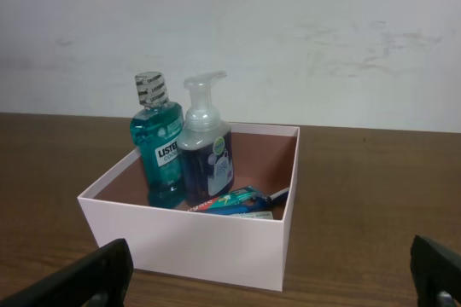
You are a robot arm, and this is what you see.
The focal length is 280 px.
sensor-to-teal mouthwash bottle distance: 328 millimeters
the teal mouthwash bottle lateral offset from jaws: Left 125 millimeters
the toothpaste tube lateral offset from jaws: Left 37 millimeters
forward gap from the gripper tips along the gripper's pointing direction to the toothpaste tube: 236 millimeters
